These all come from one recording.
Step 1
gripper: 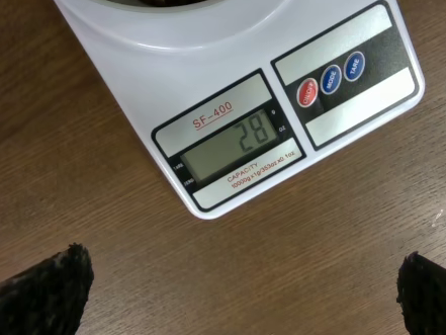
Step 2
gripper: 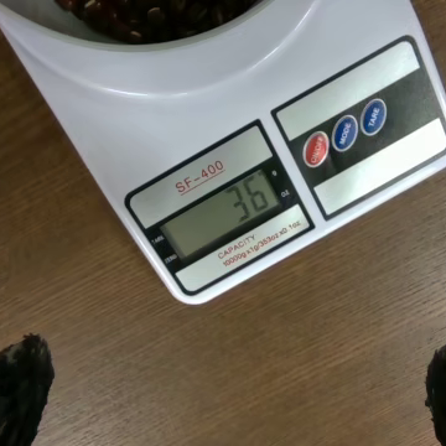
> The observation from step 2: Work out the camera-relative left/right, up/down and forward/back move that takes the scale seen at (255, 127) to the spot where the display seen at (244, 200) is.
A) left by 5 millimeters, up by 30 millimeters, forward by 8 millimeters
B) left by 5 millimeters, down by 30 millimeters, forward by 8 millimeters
B
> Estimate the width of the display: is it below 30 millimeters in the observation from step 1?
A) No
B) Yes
B
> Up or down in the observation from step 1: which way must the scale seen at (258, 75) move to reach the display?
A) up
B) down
B
